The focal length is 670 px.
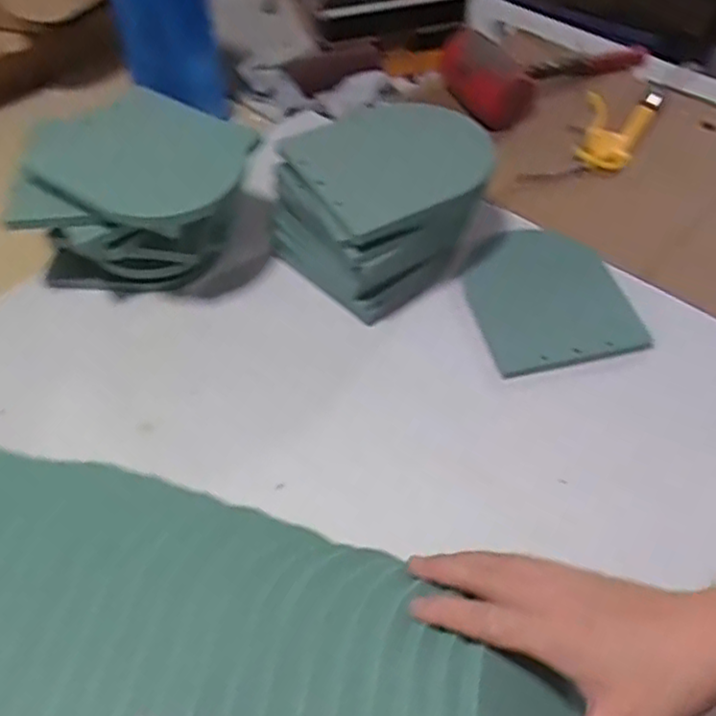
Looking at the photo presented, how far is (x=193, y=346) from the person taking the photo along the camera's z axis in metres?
0.64

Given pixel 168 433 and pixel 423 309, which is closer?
pixel 168 433

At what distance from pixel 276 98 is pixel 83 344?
0.47m

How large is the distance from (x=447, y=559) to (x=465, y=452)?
179mm

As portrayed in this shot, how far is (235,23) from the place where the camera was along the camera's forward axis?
1151 millimetres

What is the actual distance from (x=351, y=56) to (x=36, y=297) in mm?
525

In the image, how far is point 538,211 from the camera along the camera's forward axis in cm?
93.6

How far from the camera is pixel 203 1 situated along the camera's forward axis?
74.5cm

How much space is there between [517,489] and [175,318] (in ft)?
1.19

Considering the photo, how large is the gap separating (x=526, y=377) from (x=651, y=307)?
14.9 centimetres

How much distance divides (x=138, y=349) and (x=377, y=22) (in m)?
0.63

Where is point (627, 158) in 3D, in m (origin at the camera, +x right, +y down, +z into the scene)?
(0.334, -0.247, 0.834)

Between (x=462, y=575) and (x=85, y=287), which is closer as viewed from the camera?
(x=462, y=575)

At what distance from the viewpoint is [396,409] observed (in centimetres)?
60.5

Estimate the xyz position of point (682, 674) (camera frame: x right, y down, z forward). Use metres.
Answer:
(0.161, 0.156, 0.332)

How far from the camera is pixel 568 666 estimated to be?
1.131ft

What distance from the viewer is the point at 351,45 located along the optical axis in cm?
90.2

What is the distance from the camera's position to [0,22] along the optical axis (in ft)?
2.64

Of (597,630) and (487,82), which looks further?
(487,82)

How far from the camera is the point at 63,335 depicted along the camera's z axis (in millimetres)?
651

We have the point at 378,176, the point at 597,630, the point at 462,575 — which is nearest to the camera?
the point at 597,630

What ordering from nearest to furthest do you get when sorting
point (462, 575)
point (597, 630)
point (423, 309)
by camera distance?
1. point (597, 630)
2. point (462, 575)
3. point (423, 309)

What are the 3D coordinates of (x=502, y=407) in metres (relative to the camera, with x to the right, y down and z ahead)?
(0.131, 0.045, 0.611)
